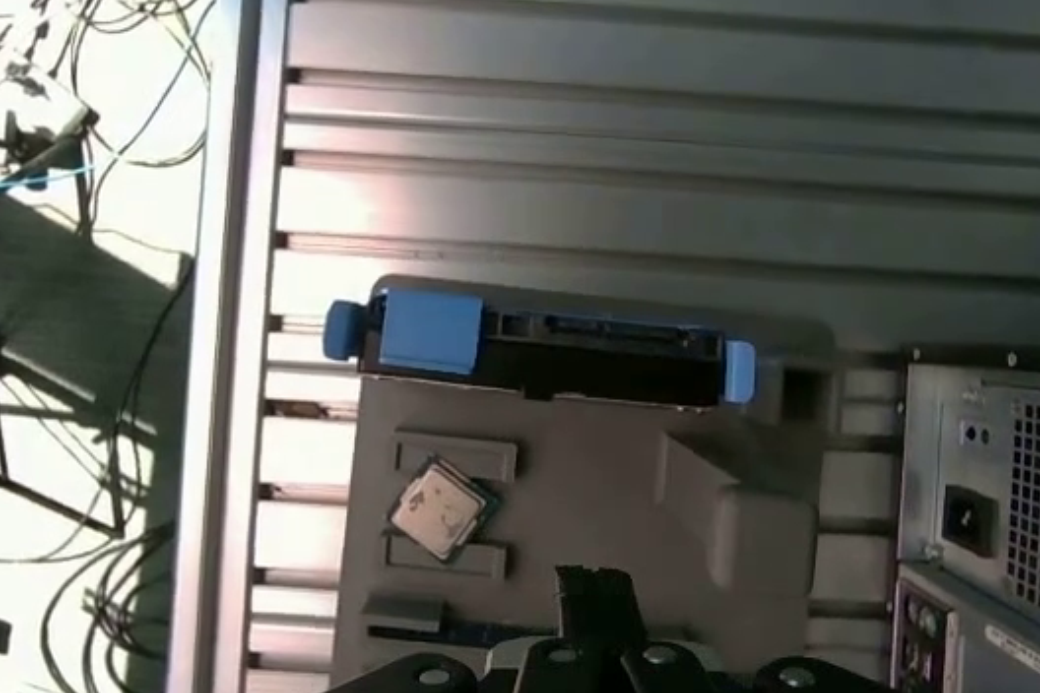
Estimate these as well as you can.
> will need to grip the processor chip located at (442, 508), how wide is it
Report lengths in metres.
Approximately 0.036 m.
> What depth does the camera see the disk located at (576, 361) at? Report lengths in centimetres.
Approximately 21.6 cm.
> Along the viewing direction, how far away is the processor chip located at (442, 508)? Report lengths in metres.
Approximately 0.349 m.
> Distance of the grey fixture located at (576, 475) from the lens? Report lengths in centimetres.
Approximately 36.2 cm.
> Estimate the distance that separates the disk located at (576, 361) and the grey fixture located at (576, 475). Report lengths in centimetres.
Approximately 15.9 cm.
